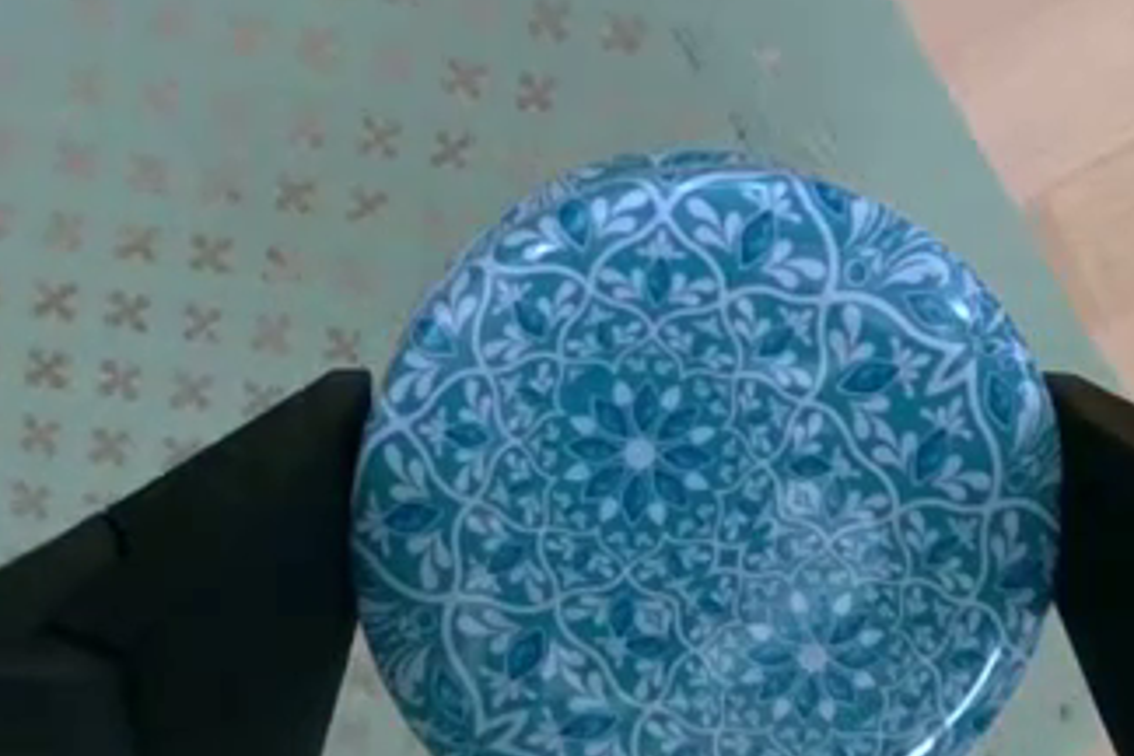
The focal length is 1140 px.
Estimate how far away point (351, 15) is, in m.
0.17
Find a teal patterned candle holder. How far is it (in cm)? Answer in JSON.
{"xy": [701, 498], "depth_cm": 9.0}
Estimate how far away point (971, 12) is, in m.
0.32
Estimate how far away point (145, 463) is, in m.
0.18
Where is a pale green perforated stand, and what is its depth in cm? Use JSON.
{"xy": [127, 134], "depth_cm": 17.3}
